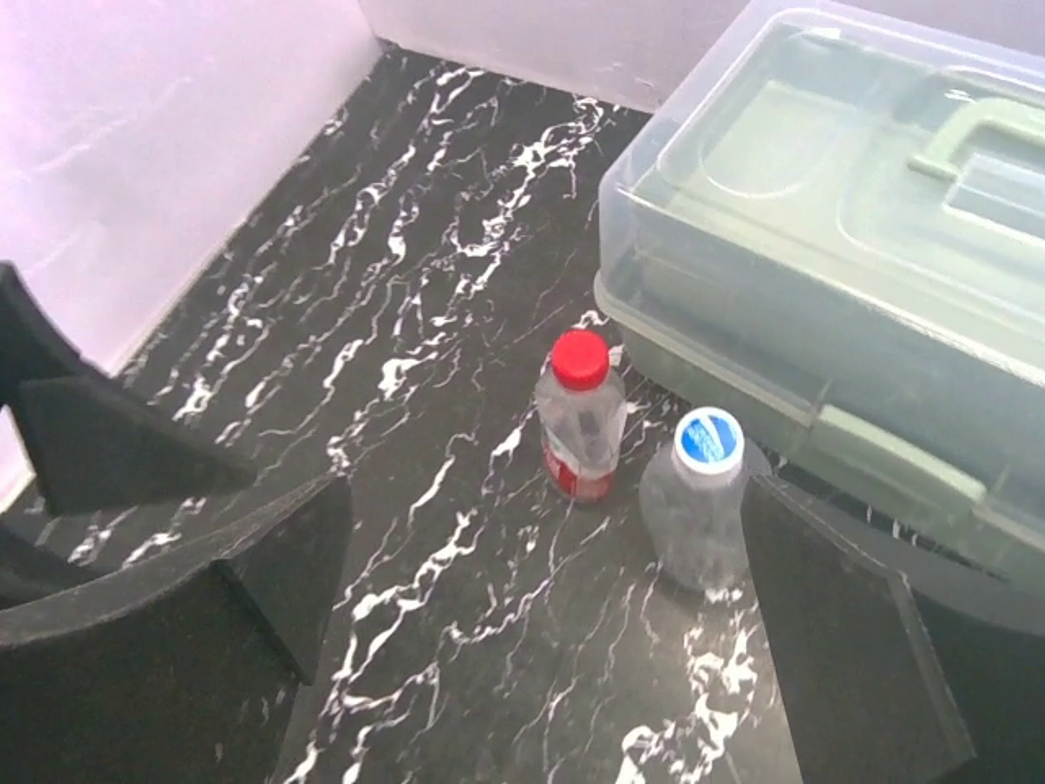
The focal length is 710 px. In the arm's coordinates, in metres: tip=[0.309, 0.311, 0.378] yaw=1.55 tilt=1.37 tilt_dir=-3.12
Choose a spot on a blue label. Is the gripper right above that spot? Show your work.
Blue label: pixel (709, 440)
Going straight down, the gripper lands at: (661, 683)
Offset right in the image ~ 0.041 m
Offset up in the image ~ 0.075 m
Image right, in the arm's axes = (cos(yaw), sin(yaw)) = (cos(1.55), sin(1.55)) = (0.021, 1.000)
Image up, in the arm's axes = (-sin(yaw), cos(yaw)) = (-1.000, 0.021)
Move = offset right * image right + offset up * image up = 0.041 * (0.021, 1.000) + 0.075 * (-1.000, 0.021) = (-0.074, 0.043) m
Goal = tip + move = (0.309, 0.311) + (-0.074, 0.043) = (0.235, 0.354) m
Distance to move = sqrt((-0.074)**2 + 0.043**2) = 0.086 m
Lined up (within 0.02 m)? 0.086 >= 0.02, so no
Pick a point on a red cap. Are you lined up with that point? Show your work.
Red cap: pixel (580, 358)
Going straight down, the gripper lands at: (661, 683)
Offset right in the image ~ -0.019 m
Offset up in the image ~ 0.148 m
Image right, in the arm's axes = (cos(yaw), sin(yaw)) = (cos(1.55), sin(1.55)) = (0.021, 1.000)
Image up, in the arm's axes = (-sin(yaw), cos(yaw)) = (-1.000, 0.021)
Move = offset right * image right + offset up * image up = -0.019 * (0.021, 1.000) + 0.148 * (-1.000, 0.021) = (-0.148, -0.016) m
Goal = tip + move = (0.309, 0.311) + (-0.148, -0.016) = (0.161, 0.295) m
Distance to move = sqrt((-0.148)**2 + (-0.016)**2) = 0.149 m
Lined up (within 0.02 m)? 0.149 >= 0.02, so no
